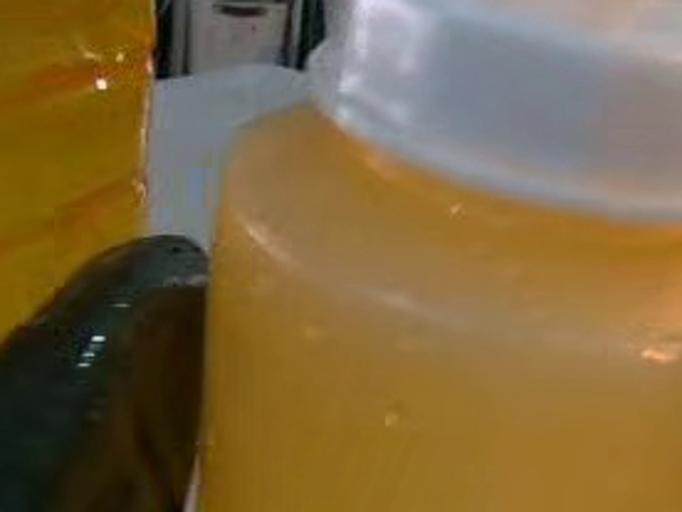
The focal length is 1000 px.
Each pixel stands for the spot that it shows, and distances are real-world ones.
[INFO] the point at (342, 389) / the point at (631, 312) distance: 0.8in.
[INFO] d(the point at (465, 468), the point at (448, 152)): 0.8in.
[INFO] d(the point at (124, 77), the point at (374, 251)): 2.9in.
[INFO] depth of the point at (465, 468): 2.6in.
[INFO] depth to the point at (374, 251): 2.6in.
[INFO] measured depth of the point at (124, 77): 5.1in.
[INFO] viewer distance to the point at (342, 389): 2.7in.
